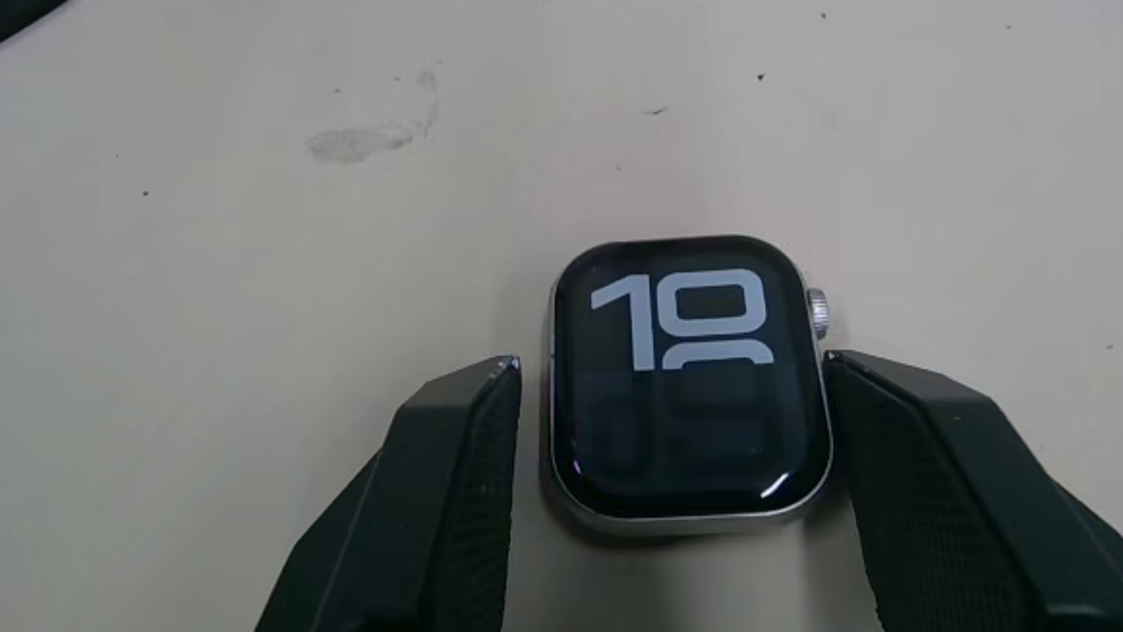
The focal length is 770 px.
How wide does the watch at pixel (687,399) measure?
0.034 m wide.
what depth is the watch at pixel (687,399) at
0.093 m from the camera.
